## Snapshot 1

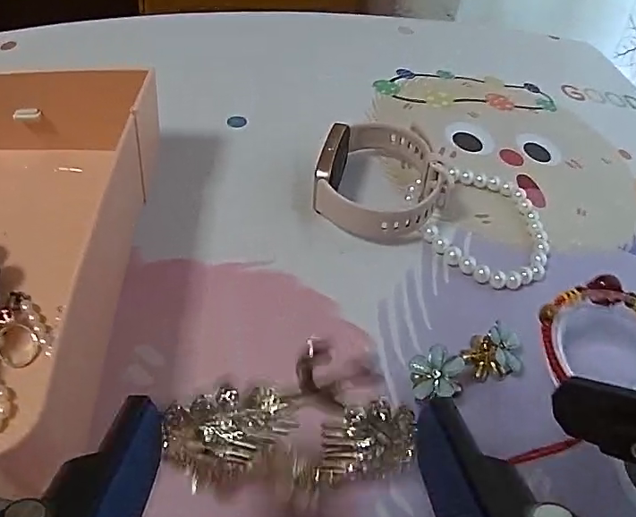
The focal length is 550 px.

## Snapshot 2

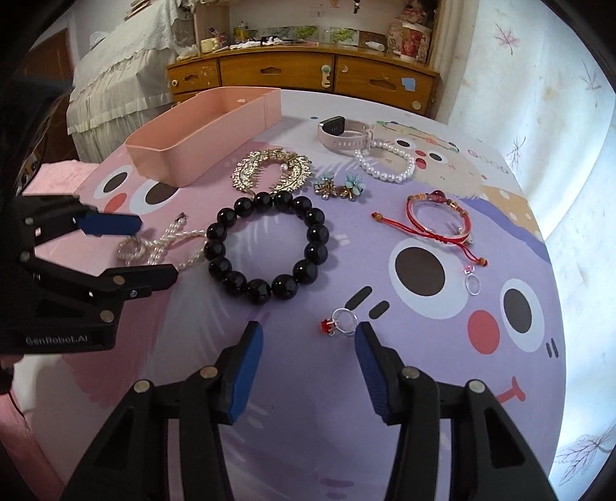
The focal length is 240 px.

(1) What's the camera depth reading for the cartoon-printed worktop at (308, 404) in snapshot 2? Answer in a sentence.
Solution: The z-distance from the camera to the cartoon-printed worktop at (308, 404) in snapshot 2 is 0.106 m.
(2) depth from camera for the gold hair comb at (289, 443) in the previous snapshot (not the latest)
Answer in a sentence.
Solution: The gold hair comb at (289, 443) in the previous snapshot (not the latest) is at a depth of 0.173 m.
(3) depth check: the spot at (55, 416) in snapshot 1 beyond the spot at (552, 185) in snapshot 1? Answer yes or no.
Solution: No.
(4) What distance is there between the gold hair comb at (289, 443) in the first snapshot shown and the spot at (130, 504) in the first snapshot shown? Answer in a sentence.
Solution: Measured point to point, the gold hair comb at (289, 443) in the first snapshot shown and the spot at (130, 504) in the first snapshot shown are 0.093 m apart.
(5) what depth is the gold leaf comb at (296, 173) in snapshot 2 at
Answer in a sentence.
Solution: The camera depth at the gold leaf comb at (296, 173) in snapshot 2 is 0.200 m.
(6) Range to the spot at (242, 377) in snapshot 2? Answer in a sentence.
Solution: The camera sees the spot at (242, 377) in snapshot 2 at a depth of 0.074 m.
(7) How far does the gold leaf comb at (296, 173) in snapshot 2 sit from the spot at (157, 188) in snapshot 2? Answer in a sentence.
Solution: The segment joining the spot at (157, 188) in snapshot 2 and the gold leaf comb at (296, 173) in snapshot 2 has a length of 0.147 m.
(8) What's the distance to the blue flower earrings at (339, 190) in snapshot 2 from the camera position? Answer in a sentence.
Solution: The distance between the lens and the blue flower earrings at (339, 190) in snapshot 2 is 0.190 m.
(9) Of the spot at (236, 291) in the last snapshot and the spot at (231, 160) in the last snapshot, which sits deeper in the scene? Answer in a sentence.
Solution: Given the spot at (236, 291) in the last snapshot and the spot at (231, 160) in the last snapshot, the farther one from the lens is the spot at (231, 160) in the last snapshot.
